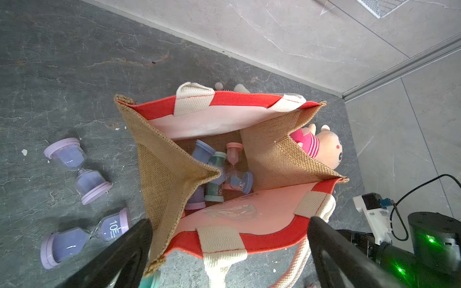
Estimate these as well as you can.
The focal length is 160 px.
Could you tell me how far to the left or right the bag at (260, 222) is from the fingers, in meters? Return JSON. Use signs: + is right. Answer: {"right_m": 0.036}
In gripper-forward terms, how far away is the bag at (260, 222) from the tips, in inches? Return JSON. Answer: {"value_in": 2.7}
